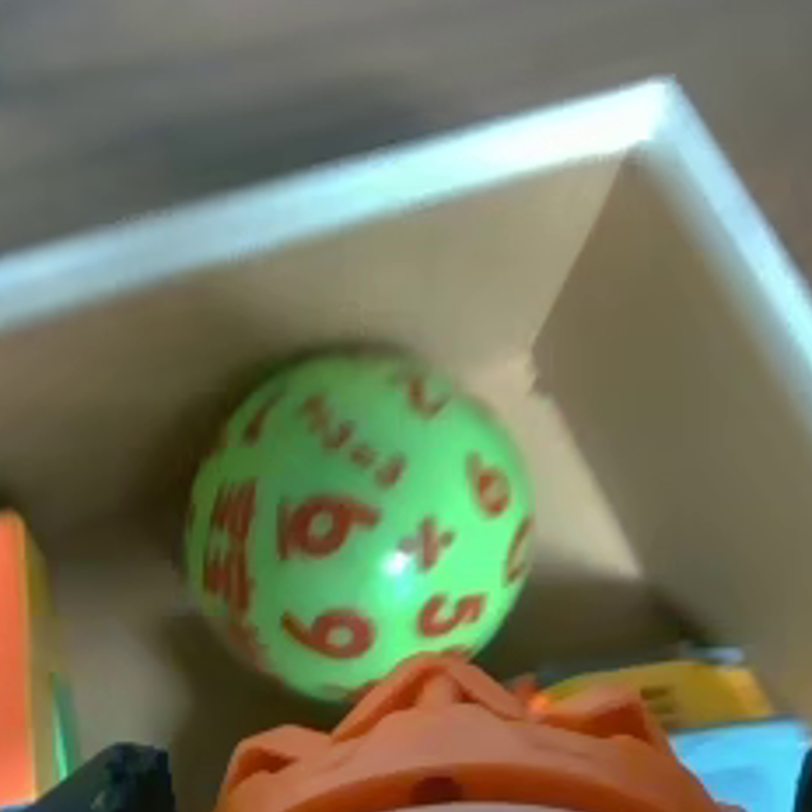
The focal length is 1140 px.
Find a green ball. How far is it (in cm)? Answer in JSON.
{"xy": [362, 523], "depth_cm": 19.0}
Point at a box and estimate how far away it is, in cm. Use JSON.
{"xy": [540, 246], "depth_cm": 22.1}
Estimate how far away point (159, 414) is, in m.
0.22
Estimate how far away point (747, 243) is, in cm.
18.5
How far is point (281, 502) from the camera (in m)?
0.19
